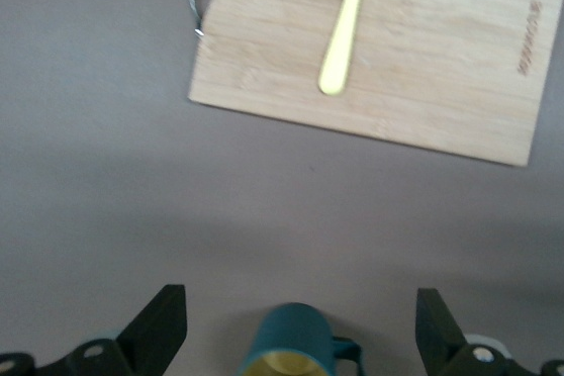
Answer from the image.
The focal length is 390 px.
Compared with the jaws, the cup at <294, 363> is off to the left.
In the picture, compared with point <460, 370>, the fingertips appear higher.
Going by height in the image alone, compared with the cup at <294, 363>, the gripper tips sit higher.
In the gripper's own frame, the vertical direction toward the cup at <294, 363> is down.
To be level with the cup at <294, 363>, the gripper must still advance 8.3 inches.
